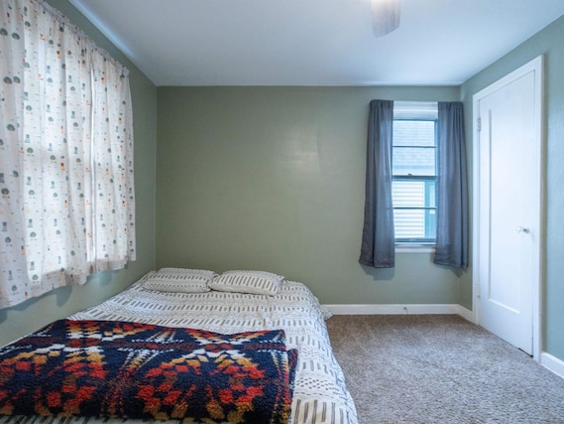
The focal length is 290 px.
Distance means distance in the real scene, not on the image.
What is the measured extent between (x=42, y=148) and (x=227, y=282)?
1648 millimetres

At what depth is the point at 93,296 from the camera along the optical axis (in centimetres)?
214

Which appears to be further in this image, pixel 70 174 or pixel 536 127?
pixel 536 127

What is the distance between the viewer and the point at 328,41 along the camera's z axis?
2289 mm

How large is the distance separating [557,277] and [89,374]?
2792mm

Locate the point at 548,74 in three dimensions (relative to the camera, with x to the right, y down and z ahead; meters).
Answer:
(1.95, -1.00, 2.11)

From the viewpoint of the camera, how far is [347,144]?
3150 millimetres

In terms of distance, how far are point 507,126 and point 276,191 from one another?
2.18m

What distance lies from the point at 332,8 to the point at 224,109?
1.60 meters

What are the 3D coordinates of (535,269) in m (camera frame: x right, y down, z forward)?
(1.92, 0.43, 2.19)

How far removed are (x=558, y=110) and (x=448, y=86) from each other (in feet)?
4.30

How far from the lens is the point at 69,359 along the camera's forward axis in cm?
113

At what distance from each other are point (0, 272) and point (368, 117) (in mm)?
3115

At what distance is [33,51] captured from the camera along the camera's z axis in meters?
1.49

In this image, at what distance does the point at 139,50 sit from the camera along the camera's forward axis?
247 centimetres

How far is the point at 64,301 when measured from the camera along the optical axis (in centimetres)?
186

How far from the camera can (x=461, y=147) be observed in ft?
9.92

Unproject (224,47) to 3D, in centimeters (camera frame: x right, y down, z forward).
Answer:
(-47, -135, 240)

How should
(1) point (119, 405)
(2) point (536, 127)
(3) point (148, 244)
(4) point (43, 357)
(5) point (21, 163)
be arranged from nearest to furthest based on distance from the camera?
(1) point (119, 405) → (4) point (43, 357) → (5) point (21, 163) → (2) point (536, 127) → (3) point (148, 244)

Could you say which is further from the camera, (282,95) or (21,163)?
(282,95)

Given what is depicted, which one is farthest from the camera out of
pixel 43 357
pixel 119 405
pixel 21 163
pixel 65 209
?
pixel 65 209

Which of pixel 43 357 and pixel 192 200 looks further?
pixel 192 200

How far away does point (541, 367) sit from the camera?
2.08 m
